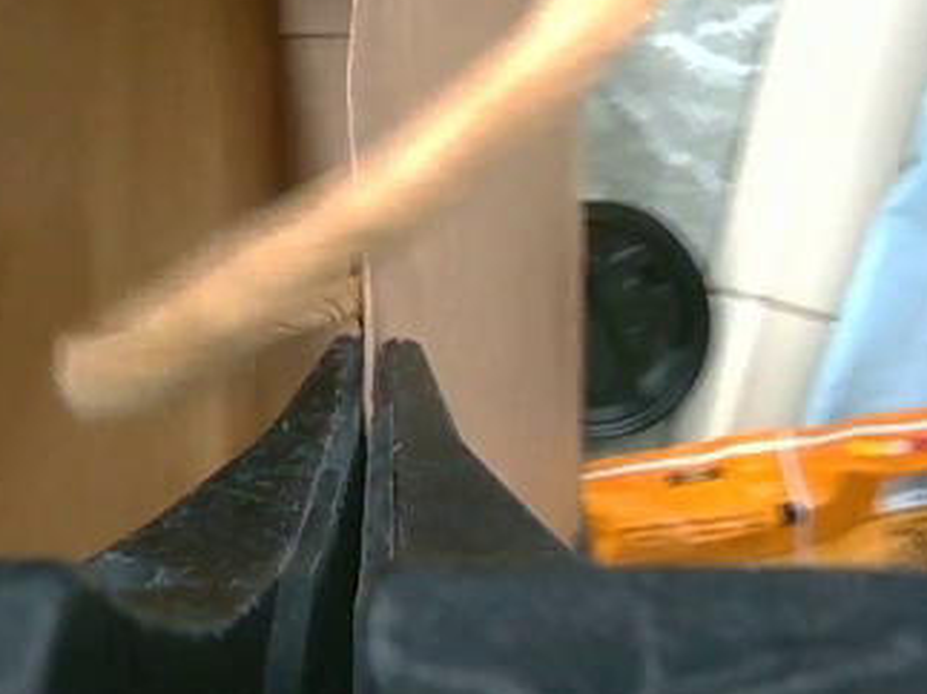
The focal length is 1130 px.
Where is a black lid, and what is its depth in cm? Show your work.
Location: (644, 285)
Edge pixels: (648, 213), (648, 425)
Span in pixels = 425 - 213 = 212 px
True span ≈ 8.4 cm
Distance from the camera = focal length · true span / span in pixels = 1130 · 8.4 / 212 = 44.8 cm
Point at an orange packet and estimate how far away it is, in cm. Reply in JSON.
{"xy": [873, 488], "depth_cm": 40.4}
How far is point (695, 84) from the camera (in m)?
0.475
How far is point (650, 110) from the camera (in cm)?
47.2
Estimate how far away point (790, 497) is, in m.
0.402
